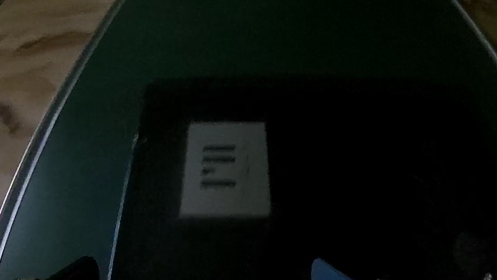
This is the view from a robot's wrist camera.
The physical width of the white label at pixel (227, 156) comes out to 49 millimeters.
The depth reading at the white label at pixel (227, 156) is 199 millimeters.
